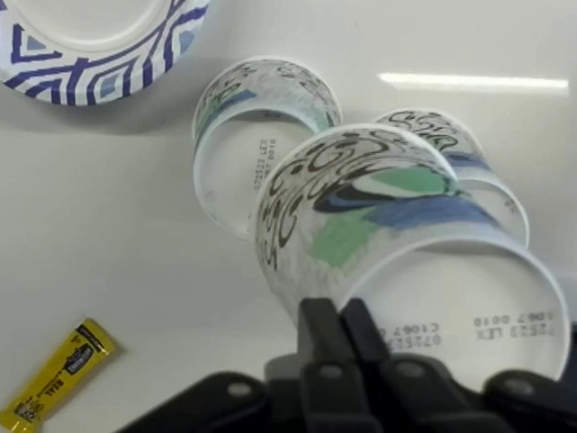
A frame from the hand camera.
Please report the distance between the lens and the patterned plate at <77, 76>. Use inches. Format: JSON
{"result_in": 14.1}
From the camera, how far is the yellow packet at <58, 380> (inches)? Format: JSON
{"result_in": 17.0}
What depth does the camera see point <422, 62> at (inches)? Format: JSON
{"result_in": 15.2}
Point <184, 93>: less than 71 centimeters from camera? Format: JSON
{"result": true}
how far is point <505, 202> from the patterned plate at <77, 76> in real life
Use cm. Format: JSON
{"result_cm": 22.9}
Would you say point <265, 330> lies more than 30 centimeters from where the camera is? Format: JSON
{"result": true}
